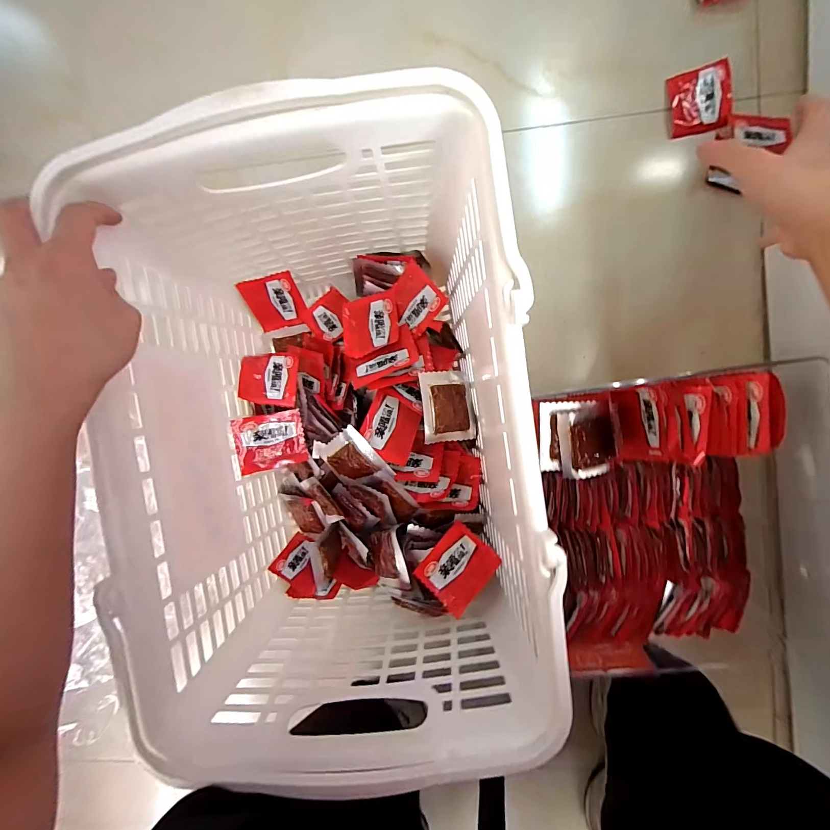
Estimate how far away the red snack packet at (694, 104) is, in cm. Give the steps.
Edge pixels: (727, 58), (670, 138)
Real size ≈ 10.9 cm
Size in pixels = √((727 − 670)² + (138 − 58)²) = 98 px
Focal length ≈ 380 px
Depth = focal length × real size ÷ size in pixels = 380 × 10.9 ÷ 98 = 42.3 cm
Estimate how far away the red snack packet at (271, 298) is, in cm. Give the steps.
Edge pixels: (236, 284), (306, 329)
Real size ≈ 9.8 cm
Size in pixels = √((306 − 236)² + (329 − 284)²) = 83 px
Depth = focal length × real size ÷ size in pixels = 380 × 9.8 ÷ 83 = 44.9 cm
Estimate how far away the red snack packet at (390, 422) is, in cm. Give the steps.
Edge pixels: (405, 398), (379, 456)
Real size ≈ 6.6 cm
Size in pixels = √((405 − 379)² + (456 − 398)²) = 64 px
Depth = focal length × real size ÷ size in pixels = 380 × 6.6 ÷ 64 = 39.2 cm
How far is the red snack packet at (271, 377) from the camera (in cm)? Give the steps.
Edge pixels: (238, 381), (298, 381)
Real size ≈ 6.8 cm
Size in pixels = 298 − 238 = 60 px
Depth = focal length × real size ÷ size in pixels = 380 × 6.8 ÷ 60 = 43.1 cm
